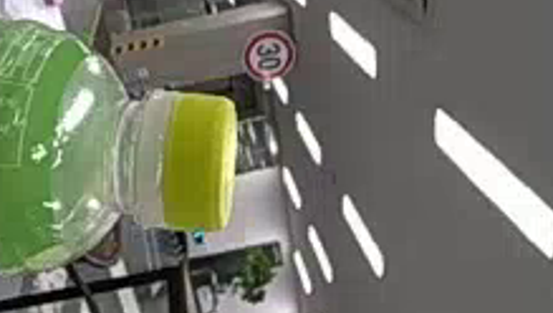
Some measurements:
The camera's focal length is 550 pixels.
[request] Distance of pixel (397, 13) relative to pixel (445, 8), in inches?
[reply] Looks like 27.7 inches.
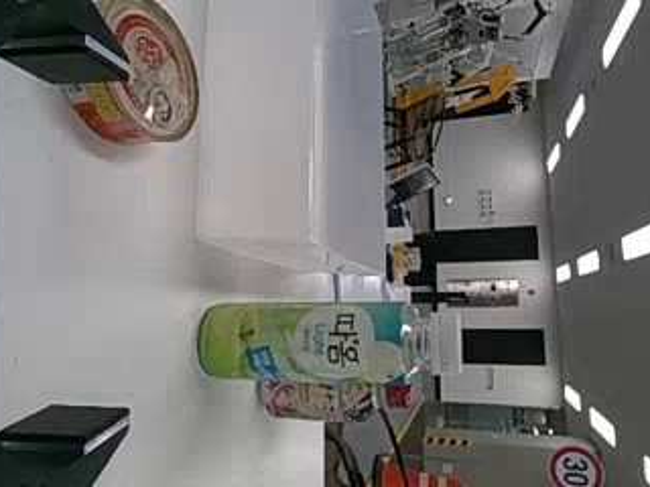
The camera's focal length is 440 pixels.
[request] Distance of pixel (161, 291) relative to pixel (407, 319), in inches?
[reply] Looks like 6.7 inches.
